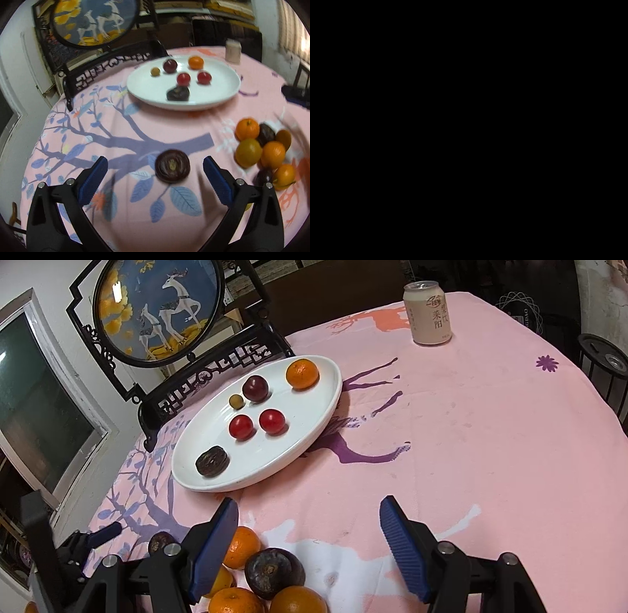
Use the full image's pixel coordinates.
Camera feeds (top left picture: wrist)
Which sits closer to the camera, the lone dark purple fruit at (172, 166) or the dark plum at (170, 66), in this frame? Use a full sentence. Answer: Of the lone dark purple fruit at (172, 166) and the dark plum at (170, 66), the one in front from the camera's view is the lone dark purple fruit.
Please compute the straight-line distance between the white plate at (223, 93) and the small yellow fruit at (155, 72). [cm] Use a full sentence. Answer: Taking depth into account, the white plate at (223, 93) and the small yellow fruit at (155, 72) are 17.7 centimeters apart.
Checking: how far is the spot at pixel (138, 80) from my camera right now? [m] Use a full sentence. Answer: Relative to the camera, the spot at pixel (138, 80) sits at a depth of 0.274 meters.
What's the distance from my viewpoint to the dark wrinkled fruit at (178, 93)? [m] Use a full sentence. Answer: The distance from the camera to the dark wrinkled fruit at (178, 93) is 0.192 meters.
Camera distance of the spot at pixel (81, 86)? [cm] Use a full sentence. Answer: Measured from the camera, the spot at pixel (81, 86) is 34.1 centimeters away.
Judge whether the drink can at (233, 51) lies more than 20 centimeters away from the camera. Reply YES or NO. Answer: YES.
